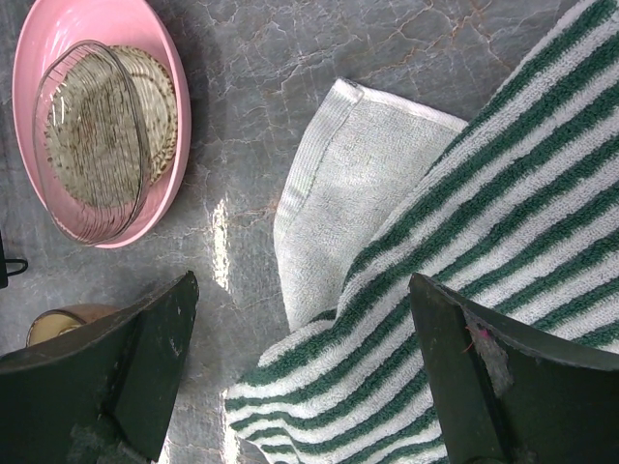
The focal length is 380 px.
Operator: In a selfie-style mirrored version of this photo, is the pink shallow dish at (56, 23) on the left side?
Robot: no
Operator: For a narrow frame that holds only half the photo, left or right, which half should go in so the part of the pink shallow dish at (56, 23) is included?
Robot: left
